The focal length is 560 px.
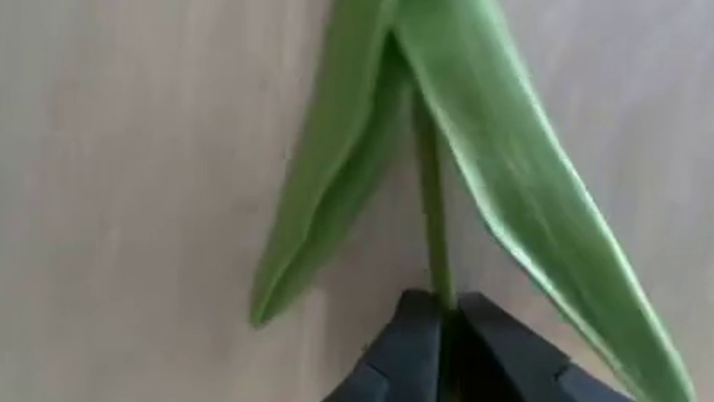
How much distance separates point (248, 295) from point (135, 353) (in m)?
0.027

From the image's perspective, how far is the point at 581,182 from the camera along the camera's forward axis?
9.2 cm

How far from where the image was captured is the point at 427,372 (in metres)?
0.070

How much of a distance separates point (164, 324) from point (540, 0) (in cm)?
9.4

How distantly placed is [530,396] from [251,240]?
63mm

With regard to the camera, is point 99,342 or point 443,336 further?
point 99,342

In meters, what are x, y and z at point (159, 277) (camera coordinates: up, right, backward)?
(-0.015, -0.038, -0.112)

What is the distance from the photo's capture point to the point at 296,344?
111 mm

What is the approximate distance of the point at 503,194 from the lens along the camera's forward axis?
0.093m

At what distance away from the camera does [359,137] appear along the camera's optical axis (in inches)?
3.83

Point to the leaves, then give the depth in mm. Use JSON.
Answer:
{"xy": [533, 206], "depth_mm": 93}

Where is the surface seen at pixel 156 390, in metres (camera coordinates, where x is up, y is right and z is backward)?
(-0.039, -0.041, -0.116)

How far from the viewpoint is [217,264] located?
110 millimetres

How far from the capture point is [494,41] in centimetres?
9.2

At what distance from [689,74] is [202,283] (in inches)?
3.88

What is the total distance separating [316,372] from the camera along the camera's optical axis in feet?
0.365

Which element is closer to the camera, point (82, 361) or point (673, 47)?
point (673, 47)
